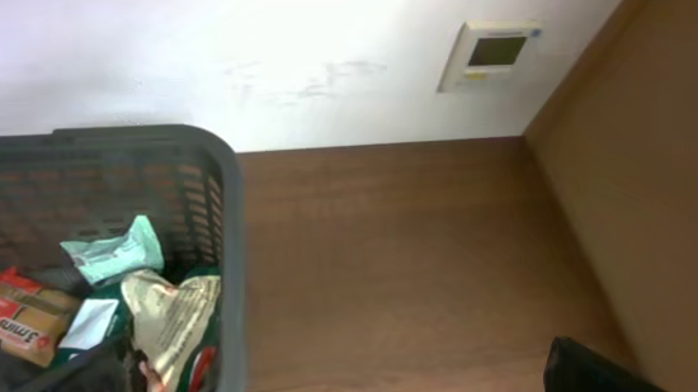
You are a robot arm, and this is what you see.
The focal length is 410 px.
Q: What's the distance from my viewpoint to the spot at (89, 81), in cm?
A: approx. 57.1 cm
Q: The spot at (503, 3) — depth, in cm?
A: approx. 58.6 cm
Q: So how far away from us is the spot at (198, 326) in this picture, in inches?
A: approx. 17.0 in
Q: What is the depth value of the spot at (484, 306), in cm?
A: approx. 64.4 cm
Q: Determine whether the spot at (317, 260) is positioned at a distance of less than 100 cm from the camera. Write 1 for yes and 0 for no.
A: 1
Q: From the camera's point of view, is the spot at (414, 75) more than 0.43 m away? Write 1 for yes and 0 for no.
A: 1
